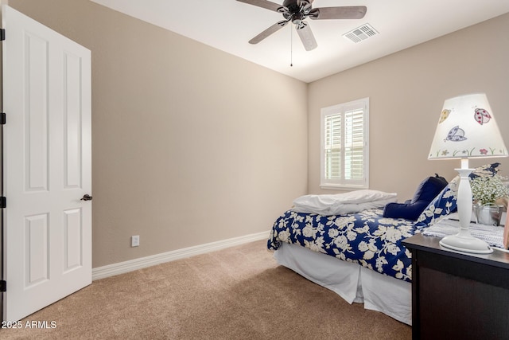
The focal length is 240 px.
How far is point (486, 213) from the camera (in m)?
1.593
